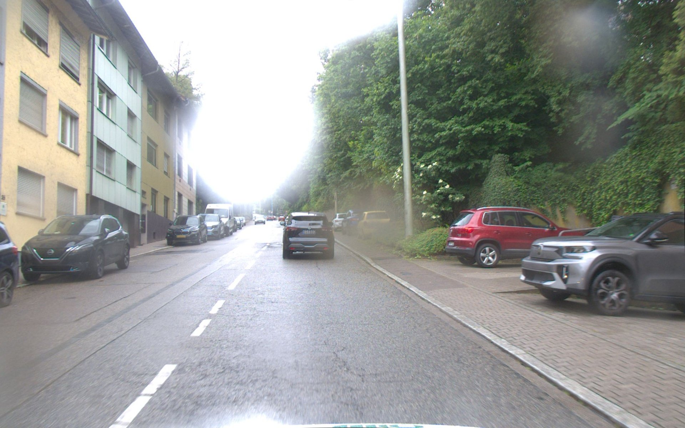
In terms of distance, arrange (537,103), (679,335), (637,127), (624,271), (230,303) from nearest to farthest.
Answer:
(679,335)
(624,271)
(230,303)
(637,127)
(537,103)

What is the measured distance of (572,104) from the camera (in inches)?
757

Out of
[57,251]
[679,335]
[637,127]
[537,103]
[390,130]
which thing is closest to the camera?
[679,335]

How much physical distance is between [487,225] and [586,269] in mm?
7781

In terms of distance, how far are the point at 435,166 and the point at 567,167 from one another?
444 centimetres

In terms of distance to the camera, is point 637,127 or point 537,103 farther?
point 537,103

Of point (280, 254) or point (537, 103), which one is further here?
point (280, 254)

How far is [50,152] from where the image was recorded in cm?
1996

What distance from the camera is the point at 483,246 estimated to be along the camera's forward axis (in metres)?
16.3

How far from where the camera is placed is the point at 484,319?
854 cm

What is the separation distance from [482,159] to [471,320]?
550 inches

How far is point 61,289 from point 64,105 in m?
9.64

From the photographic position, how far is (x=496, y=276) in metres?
14.0

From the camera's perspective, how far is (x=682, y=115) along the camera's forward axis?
15.6 metres

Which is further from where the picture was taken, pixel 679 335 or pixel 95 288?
pixel 95 288

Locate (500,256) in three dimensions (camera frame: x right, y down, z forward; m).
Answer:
(4.30, 1.25, 16.30)

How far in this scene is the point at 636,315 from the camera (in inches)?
358

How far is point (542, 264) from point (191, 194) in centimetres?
4120

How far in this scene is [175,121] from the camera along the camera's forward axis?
41228 mm

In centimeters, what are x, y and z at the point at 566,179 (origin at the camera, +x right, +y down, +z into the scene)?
(761, -102, 2012)

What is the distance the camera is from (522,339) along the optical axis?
7.16 meters

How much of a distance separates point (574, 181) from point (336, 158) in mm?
33546

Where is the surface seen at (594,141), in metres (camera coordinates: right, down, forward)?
(9.98, -2.67, 23.29)
